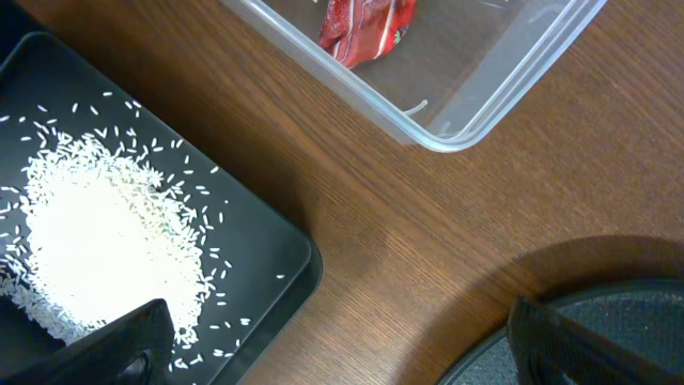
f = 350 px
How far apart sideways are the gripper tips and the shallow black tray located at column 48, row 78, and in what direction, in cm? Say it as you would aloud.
Left twenty centimetres
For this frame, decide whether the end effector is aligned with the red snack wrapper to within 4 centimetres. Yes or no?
No
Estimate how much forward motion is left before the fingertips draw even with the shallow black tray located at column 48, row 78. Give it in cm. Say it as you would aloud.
Seventeen centimetres
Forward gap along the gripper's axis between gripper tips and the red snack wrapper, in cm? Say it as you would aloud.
Seventeen centimetres
